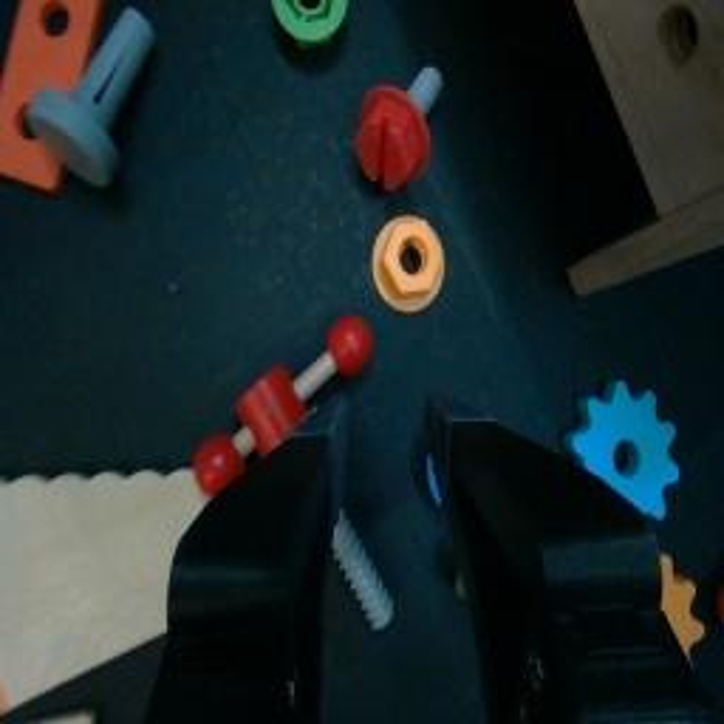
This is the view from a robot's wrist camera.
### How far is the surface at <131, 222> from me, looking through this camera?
18.7 centimetres, roughly.

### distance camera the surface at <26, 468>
The surface at <26, 468> sits about 17.9 centimetres away.

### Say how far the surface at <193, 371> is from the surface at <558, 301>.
Roughly 16.2 centimetres in a straight line.

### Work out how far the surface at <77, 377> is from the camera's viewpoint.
Depth: 18.2 centimetres.

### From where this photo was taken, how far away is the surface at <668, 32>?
About 12.6 centimetres.

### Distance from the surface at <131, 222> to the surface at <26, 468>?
Around 8.6 centimetres, point to point.

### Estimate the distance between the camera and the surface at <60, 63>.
That's 18.3 centimetres.

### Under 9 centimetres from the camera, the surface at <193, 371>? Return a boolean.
false

